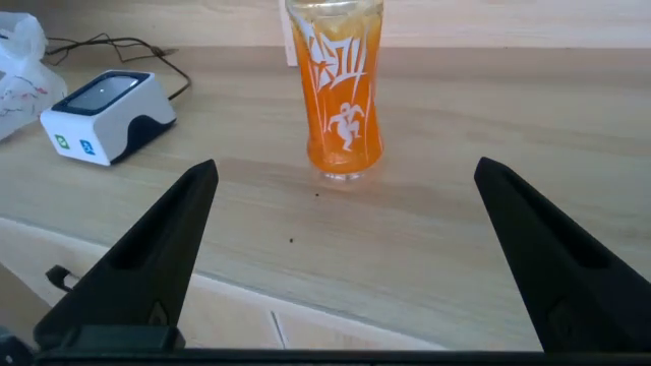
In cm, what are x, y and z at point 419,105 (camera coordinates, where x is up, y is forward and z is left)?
(9.9, 40.5, -11.8)

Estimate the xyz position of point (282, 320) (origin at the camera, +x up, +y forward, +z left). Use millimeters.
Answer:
(-96, 239, 29)

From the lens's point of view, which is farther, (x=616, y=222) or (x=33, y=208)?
(x=33, y=208)

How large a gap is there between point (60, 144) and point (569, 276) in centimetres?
48.2

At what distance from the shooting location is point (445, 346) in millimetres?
189

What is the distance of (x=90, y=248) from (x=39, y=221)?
8.1 cm

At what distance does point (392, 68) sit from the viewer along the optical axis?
1.638 ft

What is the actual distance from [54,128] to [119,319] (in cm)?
41.6

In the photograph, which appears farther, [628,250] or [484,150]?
[484,150]

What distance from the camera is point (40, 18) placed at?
32.92 inches

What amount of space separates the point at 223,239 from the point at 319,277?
90 mm

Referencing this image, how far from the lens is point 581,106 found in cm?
36.4

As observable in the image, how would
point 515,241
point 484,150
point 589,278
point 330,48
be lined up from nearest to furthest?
point 589,278 < point 515,241 < point 330,48 < point 484,150

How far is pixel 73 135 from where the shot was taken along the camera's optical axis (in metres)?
0.363

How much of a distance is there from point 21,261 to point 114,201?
0.680ft

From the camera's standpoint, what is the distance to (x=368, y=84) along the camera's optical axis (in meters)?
0.244

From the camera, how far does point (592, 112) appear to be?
353 mm

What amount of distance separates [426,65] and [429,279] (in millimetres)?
374

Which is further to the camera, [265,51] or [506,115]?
[265,51]

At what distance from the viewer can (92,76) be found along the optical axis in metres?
0.644

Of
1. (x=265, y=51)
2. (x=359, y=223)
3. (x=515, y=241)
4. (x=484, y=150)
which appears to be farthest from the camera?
(x=265, y=51)

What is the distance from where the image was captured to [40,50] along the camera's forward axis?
51.6cm

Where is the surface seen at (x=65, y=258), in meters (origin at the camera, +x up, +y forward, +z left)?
(-0.072, 0.334, 0.258)
